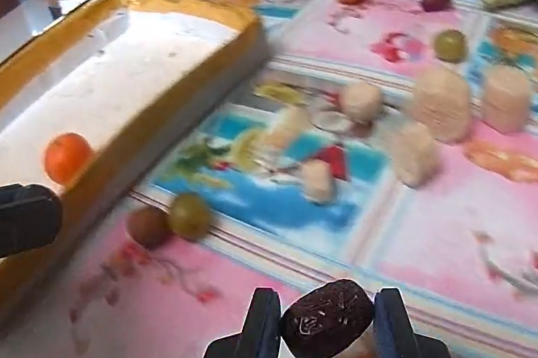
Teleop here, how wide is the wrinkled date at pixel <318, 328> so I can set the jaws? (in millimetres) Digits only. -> 25
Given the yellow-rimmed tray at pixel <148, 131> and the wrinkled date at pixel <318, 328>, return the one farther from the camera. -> yellow-rimmed tray
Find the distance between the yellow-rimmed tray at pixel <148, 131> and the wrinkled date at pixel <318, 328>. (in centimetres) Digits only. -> 18.3
